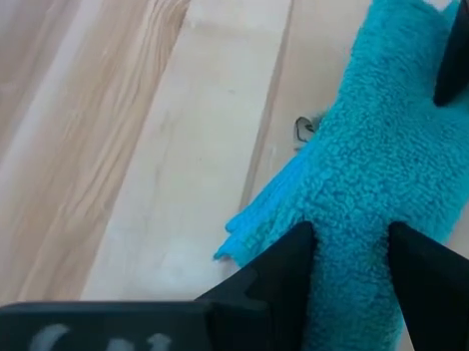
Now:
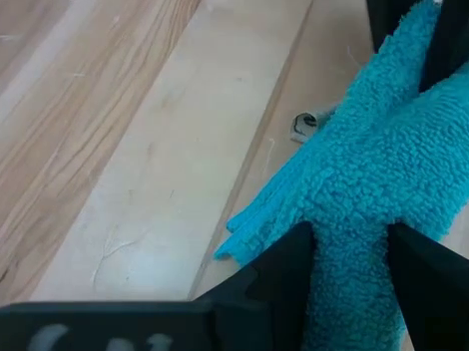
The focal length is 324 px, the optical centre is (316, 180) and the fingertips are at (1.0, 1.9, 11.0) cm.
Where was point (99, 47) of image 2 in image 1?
[93, 82]
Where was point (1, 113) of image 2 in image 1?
[13, 161]
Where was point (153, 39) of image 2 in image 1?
[143, 66]
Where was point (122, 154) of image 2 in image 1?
[131, 181]
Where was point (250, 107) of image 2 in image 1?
[246, 117]
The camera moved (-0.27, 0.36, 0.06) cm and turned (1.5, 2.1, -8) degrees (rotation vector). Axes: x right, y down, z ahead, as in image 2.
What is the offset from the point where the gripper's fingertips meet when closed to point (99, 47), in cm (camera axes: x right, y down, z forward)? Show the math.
Match in image 1: (93, 82)
Lens distortion: small
Without the rotation = (93, 82) rotated by (-1.5, -2.1, 8) degrees = (93, 57)
Disparity in y = 57 − 47 = 10 px
Pixels from centre = 57 − 180 = -123 px
Depth = (focal length × move down − pixels from centre × move ahead) ÷ disparity = (324 × 0.36 − (-123) × 0.06) ÷ 10 = (116.64 − (-7.38)) ÷ 10 = 124.02 ÷ 10 = 12.4 cm
Right of the camera = (x − centre x) × depth ÷ focal length = (99 − 316) × 12.4 ÷ 324 = -8.3 cm
Down from the camera = (y − centre y) × depth ÷ focal length = (47 − 180) × 12.4 ÷ 324 = -5.1 cm
From the fingertips = (right, down, depth) − fingertips = (-8.3, -5.1, 12.4) − (1.0, 1.9, 11.0) = (-9.3, -7.0, 1.4) cm
Is that point where the fingertips would close? no
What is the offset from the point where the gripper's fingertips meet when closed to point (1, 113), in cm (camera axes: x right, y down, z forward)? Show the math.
Match in image 1: (13, 161)
Lens distortion: small
Without the rotation = (13, 161) rotated by (-1.5, -2.1, 8) degrees = (-4, 125)
Disparity in y = 125 − 113 = 12 px
Pixels from centre = 125 − 180 = -55 px
Depth = (focal length × move down − pixels from centre × move ahead) ÷ disparity = (324 × 0.36 − (-55) × 0.06) ÷ 12 = (116.64 − (-3.3)) ÷ 12 = 119.94 ÷ 12 = 10.0 cm
Right of the camera = (x − centre x) × depth ÷ focal length = (1 − 316) × 10.0 ÷ 324 = -9.7 cm
Down from the camera = (y − centre y) × depth ÷ focal length = (113 − 180) × 10.0 ÷ 324 = -2.1 cm
From the fingertips = (right, down, depth) − fingertips = (-9.7, -2.1, 10.0) − (1.0, 1.9, 11.0) = (-10.7, -4.0, -1.0) cm
Is that point where the fingertips would close? no
